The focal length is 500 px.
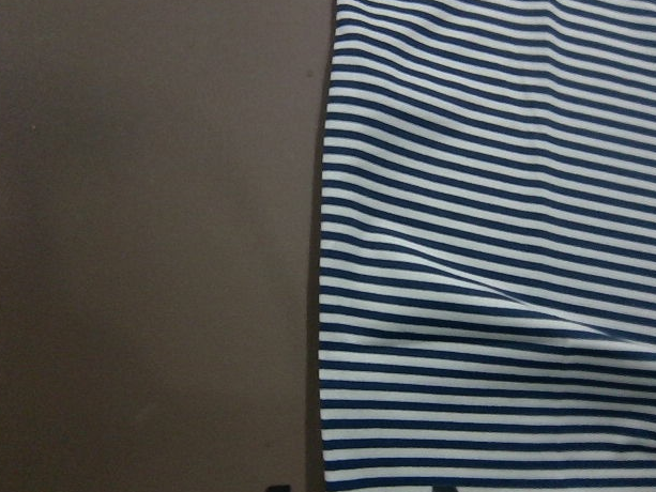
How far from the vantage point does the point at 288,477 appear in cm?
17.0

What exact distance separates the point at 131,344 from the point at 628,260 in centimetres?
19.0

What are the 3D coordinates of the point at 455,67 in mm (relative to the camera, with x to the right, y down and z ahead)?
(52, -72, 202)

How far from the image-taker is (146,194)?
0.177 metres

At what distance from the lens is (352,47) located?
0.191 metres

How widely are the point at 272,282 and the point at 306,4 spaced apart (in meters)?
0.108

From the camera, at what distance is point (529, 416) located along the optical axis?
0.180 metres

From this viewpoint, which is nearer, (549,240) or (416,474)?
(416,474)

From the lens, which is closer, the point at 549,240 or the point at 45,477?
the point at 45,477

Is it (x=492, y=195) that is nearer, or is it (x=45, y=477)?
(x=45, y=477)

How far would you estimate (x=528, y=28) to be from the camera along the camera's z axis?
207 millimetres

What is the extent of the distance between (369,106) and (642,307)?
0.132 metres

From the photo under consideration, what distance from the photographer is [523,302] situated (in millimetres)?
187

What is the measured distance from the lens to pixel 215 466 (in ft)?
0.550

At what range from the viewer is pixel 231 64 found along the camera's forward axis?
186mm

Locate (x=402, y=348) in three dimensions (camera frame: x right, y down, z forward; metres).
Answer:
(0.027, 0.037, 0.180)

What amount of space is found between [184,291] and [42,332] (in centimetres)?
4.9

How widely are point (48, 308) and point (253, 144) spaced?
0.091 meters

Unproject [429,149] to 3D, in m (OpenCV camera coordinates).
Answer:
(0.040, -0.038, 0.194)

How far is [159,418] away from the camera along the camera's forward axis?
0.551 feet
